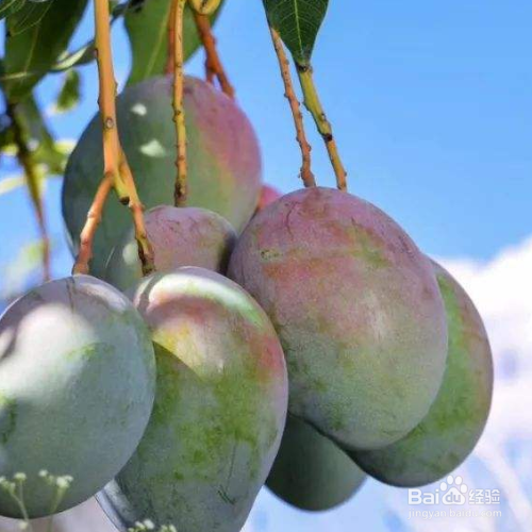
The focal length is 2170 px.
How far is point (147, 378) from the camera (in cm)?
87.6
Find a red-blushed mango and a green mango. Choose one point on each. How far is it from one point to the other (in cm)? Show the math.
Red-blushed mango: pixel (348, 313), depth ≈ 94.5 cm
Green mango: pixel (448, 405), depth ≈ 102.3 cm
Offset across the image ≈ 6.8 cm
Depth offset = 102.3 − 94.5 = 7.8 cm
Distance = √(offset across the image² + depth offset²) = √(6.8² + 7.8²) = 10.3 cm
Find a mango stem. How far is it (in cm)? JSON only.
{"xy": [295, 111], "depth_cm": 104.8}
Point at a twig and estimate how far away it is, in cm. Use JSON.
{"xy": [32, 185], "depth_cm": 134.2}
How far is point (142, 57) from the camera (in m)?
1.320
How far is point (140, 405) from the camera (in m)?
0.873
